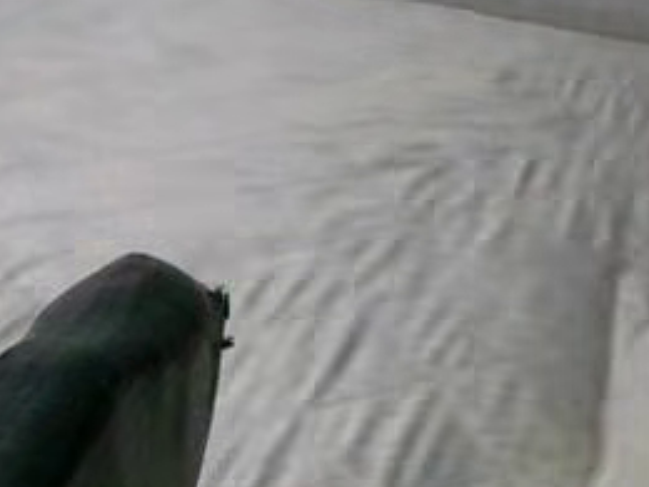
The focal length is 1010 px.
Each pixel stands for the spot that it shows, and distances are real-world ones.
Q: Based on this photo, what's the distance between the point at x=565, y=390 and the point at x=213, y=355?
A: I'd say 23.5in.
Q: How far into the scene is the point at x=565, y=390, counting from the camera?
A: Somewhere near 26.2in.
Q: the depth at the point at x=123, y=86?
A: Around 41.2in.
